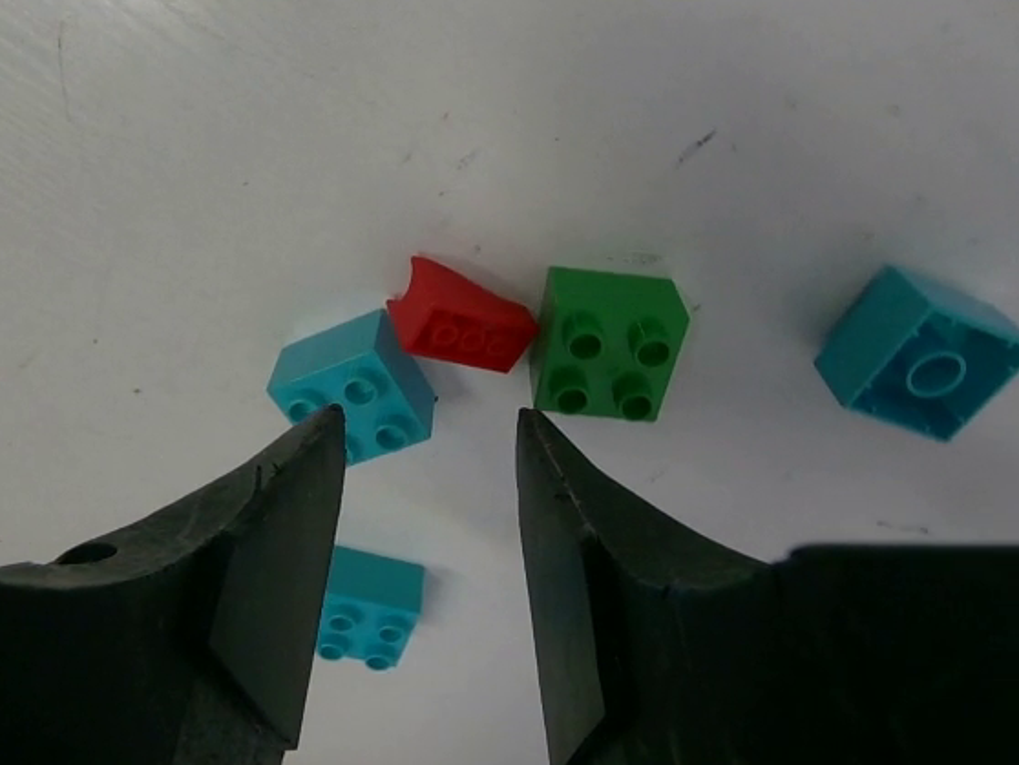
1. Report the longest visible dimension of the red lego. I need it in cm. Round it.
3 cm
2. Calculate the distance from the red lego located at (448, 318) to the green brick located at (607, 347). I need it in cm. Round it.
4 cm
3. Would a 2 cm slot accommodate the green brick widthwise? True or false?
false
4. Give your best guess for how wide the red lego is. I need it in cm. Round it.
2 cm
